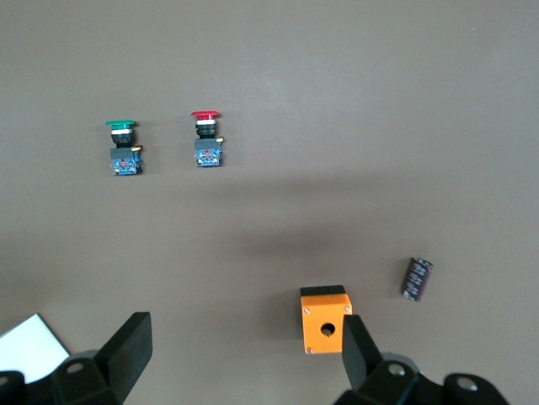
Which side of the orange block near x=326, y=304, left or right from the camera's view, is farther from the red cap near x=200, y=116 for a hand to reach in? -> right
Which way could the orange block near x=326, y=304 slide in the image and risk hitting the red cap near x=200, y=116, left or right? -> left
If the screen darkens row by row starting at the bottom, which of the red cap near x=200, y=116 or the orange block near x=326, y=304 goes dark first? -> the orange block
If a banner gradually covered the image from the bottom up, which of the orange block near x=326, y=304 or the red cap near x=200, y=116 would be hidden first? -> the orange block
